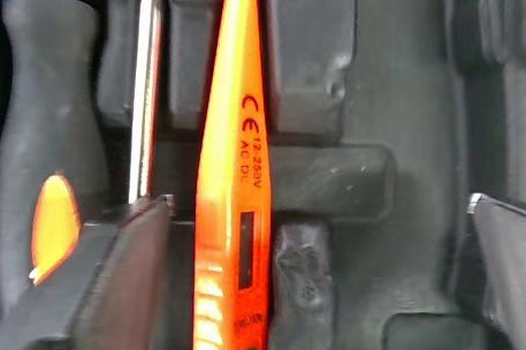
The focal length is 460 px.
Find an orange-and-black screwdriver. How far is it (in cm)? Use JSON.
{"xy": [234, 182], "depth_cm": 9.3}
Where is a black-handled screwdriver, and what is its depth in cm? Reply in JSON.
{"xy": [50, 139], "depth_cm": 9.1}
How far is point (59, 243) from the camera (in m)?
0.090
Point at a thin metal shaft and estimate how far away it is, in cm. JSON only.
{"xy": [150, 15], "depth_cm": 9.7}
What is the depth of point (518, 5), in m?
0.100
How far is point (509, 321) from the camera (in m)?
0.090
